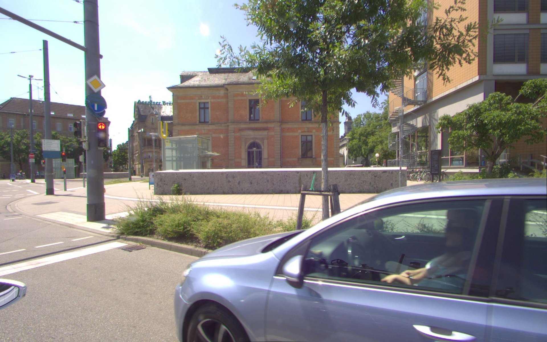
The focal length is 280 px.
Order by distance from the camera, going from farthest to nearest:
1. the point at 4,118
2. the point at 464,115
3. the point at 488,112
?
the point at 4,118 → the point at 464,115 → the point at 488,112

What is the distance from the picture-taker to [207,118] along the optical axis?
39145 mm

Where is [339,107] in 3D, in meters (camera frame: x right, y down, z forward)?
(1.23, -1.25, 5.26)

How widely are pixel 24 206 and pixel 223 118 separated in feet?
73.8

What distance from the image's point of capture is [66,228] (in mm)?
8149

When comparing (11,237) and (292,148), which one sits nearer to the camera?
(11,237)

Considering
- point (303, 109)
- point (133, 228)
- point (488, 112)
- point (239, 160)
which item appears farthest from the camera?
point (239, 160)

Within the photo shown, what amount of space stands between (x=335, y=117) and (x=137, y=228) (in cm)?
532

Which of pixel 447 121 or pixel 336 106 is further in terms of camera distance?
pixel 447 121

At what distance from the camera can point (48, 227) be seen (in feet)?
27.0

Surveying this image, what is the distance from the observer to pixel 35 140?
71.6 m

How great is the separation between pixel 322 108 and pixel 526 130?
17883 millimetres

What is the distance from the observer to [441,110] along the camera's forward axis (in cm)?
2622

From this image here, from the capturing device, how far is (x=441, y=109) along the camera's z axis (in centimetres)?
2626

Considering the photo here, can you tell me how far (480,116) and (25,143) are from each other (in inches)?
3619

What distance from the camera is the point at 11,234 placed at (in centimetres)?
722

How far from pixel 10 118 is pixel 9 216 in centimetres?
8060

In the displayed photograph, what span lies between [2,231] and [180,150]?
17623 millimetres

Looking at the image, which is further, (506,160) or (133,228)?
(506,160)

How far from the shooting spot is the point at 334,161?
33032mm

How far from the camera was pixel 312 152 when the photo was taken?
38.4 metres

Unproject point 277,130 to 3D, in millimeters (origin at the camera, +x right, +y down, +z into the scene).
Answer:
(359, -5105, 32523)

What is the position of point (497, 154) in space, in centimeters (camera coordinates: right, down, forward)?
(1549, -146, 1941)
